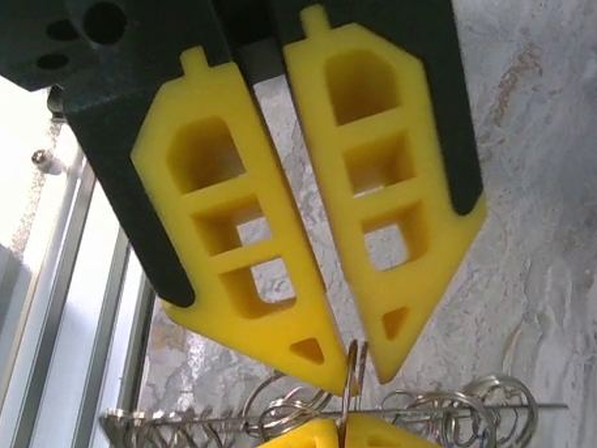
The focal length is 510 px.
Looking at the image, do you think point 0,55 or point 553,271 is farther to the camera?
point 553,271

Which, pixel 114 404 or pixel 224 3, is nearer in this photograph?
pixel 224 3

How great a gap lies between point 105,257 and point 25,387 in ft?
0.25

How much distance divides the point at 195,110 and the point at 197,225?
1.7 cm

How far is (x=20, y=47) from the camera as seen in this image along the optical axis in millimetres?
91

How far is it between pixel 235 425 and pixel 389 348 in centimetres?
17.3

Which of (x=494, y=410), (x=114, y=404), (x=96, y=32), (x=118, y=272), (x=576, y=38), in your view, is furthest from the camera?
(x=576, y=38)

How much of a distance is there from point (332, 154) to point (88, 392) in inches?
8.88

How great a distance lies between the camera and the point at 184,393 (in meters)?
0.25

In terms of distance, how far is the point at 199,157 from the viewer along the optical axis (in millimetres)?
85

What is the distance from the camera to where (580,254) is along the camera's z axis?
25.6 cm

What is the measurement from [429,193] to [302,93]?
0.03 metres

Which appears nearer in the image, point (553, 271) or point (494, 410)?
point (494, 410)

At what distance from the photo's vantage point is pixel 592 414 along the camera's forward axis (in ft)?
0.72

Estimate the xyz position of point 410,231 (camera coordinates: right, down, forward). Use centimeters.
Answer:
(2.0, 0.1, 8.8)

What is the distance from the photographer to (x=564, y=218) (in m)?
0.27

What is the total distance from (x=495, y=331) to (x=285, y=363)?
18.7 cm

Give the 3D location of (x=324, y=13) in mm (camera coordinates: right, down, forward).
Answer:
(4, -30, 74)

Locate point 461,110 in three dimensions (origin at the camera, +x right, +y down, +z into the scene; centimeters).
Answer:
(2.5, -1.7, 7.8)

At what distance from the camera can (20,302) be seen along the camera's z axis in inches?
10.93

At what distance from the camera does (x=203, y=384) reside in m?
0.25

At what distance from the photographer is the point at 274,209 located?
81mm

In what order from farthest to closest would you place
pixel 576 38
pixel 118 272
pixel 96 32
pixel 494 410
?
pixel 576 38 > pixel 118 272 > pixel 494 410 > pixel 96 32
